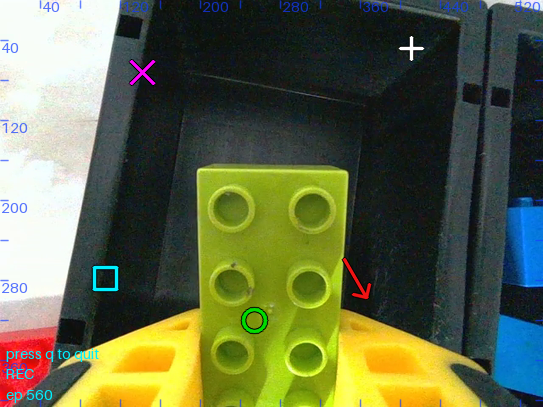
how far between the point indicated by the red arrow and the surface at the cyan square 4 inches
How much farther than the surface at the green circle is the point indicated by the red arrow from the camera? 3 inches
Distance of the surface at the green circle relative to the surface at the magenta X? 3 inches
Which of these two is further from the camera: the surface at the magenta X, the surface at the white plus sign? the surface at the white plus sign
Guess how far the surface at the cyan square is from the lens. 4 inches
